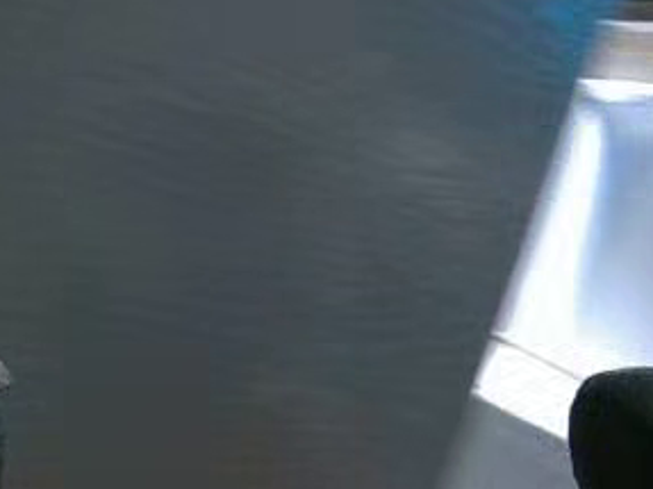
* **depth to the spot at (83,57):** 15.7 cm
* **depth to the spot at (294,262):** 17.1 cm
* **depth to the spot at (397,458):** 18.2 cm
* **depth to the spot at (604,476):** 9.6 cm
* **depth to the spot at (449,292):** 18.0 cm
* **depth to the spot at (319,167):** 17.0 cm
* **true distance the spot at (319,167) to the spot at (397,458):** 5.9 cm
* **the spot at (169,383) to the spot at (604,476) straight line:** 9.2 cm
